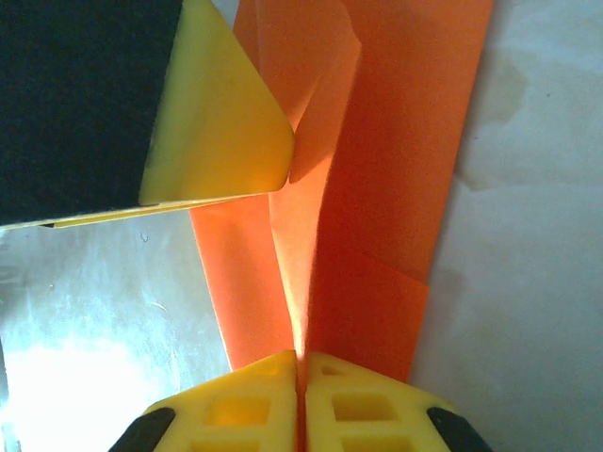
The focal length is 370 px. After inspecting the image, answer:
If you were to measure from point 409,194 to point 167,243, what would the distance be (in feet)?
0.34

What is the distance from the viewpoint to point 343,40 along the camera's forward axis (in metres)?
0.10

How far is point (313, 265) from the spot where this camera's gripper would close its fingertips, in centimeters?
2.7

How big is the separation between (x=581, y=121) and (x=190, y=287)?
4.85 inches

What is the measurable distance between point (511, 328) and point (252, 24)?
0.399 ft

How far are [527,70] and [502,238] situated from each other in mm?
35

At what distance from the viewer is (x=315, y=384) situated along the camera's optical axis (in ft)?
0.24

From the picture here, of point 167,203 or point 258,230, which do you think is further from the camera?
point 258,230

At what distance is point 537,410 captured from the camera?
6.8cm

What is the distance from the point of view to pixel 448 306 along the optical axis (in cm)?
8.0

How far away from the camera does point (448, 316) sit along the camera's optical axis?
0.08m

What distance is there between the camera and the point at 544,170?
0.07 meters

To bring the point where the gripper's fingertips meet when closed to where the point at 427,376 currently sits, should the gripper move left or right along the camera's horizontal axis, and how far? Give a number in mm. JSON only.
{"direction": "right", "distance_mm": 27}

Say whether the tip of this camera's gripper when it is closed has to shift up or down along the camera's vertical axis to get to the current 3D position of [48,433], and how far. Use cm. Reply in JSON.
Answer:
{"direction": "down", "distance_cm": 7.6}

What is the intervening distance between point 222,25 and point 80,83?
24 mm

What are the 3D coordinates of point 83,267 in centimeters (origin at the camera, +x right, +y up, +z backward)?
(-11.7, -2.0, -19.8)

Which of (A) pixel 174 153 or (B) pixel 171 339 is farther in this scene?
(B) pixel 171 339

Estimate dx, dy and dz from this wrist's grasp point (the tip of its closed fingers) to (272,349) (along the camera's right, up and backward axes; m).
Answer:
(-0.009, 0.001, -0.014)

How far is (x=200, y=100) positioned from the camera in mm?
60

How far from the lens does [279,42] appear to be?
0.11 meters

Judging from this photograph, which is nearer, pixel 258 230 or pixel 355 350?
pixel 355 350

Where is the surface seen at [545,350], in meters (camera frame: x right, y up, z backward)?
(0.045, -0.022, -0.068)

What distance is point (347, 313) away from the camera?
9.1 centimetres

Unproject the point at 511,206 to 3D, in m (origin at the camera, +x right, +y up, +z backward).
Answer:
(0.043, 0.005, -0.075)

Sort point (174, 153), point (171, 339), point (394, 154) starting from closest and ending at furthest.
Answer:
point (174, 153) → point (394, 154) → point (171, 339)

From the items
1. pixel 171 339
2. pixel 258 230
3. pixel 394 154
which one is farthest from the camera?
pixel 171 339

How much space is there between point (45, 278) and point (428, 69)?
0.815 feet
